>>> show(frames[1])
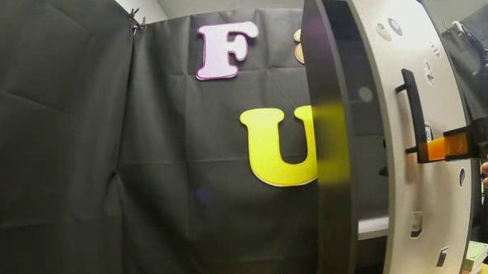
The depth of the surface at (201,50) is 107.2 cm.
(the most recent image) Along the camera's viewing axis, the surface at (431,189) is 30.2 cm out.
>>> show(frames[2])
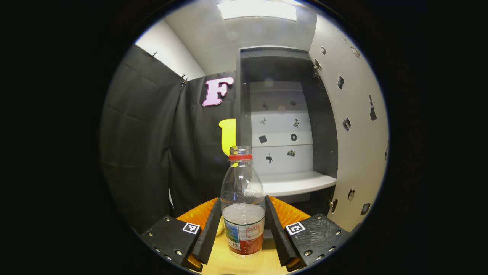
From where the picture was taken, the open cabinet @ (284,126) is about 68.4 cm away.
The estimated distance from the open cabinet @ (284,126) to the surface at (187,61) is 245.9 cm.
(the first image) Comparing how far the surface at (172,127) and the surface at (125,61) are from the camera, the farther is the surface at (125,61).
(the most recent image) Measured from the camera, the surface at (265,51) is 42.8 cm away.
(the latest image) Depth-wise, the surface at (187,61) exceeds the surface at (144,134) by 109.6 cm.
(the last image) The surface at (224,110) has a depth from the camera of 91.6 cm.
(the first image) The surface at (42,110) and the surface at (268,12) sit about 105.8 cm from each other.
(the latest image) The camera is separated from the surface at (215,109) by 93.1 cm.
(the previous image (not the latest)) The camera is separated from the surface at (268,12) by 112.2 cm.
